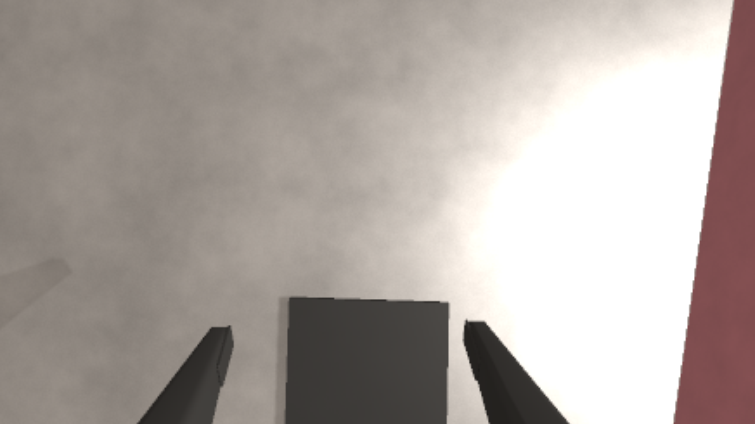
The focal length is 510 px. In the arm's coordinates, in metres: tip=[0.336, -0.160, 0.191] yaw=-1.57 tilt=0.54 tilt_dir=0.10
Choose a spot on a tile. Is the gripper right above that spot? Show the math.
Tile: pixel (367, 381)
Going straight down, the gripper lands at: (364, 279)
Gap right in the picture ≈ 0.001 m
Gap up in the picture ≈ -0.064 m
Picture right, in the arm's axes = (cos(yaw), sin(yaw)) = (cos(-1.57), sin(-1.57)) = (0.001, -1.000)
Picture up, in the arm's axes = (-sin(yaw), cos(yaw)) = (1.000, 0.001)
Move = gap right · picture right + gap up · picture up = 0.001 · (0.001, -1.000) + (-0.064) · (1.000, 0.001) = (-0.064, -0.001) m
New position = tip + move = (0.336, -0.160) + (-0.064, -0.001) = (0.272, -0.161) m
Length of the move = √((-0.064)² + (-0.001)²) = 0.064 m
Lined up (within 0.02 m)? 0.064 ≥ 0.02, so no
